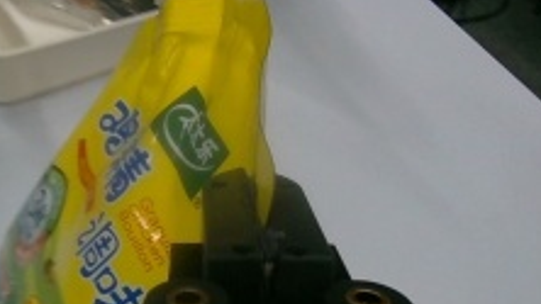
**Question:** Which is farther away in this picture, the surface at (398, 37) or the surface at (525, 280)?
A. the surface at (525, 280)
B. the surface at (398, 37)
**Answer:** B

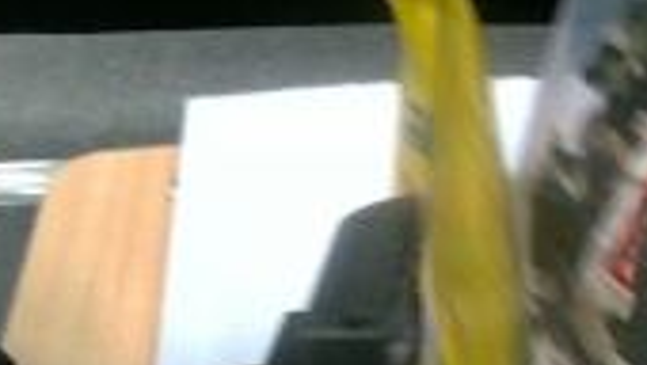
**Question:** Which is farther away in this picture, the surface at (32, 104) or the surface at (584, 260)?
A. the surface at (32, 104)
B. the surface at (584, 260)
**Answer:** A

